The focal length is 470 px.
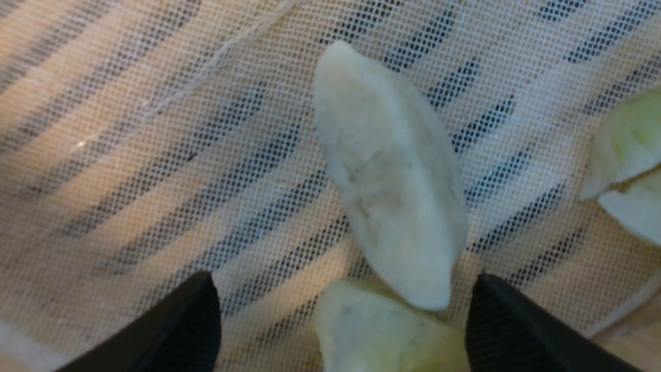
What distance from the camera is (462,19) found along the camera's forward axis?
11.9 centimetres

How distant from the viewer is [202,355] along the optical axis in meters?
0.106

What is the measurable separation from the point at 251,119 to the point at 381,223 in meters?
0.044

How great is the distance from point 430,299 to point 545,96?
61mm

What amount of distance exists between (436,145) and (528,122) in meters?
0.029

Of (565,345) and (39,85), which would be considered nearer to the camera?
(565,345)

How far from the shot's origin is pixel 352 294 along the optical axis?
4.79 inches

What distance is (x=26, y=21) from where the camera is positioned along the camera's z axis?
117mm

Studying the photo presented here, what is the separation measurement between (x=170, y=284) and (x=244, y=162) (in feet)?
0.133

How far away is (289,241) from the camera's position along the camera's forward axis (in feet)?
0.425

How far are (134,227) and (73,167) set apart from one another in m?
0.022

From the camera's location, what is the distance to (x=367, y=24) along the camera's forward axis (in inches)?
4.68

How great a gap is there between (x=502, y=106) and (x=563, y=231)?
3.9cm

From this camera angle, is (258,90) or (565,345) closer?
(565,345)

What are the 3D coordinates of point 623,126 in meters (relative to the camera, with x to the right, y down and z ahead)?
(0.073, -0.016, 0.117)

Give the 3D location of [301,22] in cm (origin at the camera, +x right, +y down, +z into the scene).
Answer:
(-0.8, -4.3, 11.8)

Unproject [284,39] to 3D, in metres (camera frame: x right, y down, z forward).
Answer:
(-0.012, -0.039, 0.120)

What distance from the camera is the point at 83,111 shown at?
4.80 inches

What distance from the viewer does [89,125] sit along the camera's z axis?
0.402ft

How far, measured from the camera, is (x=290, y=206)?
128 millimetres
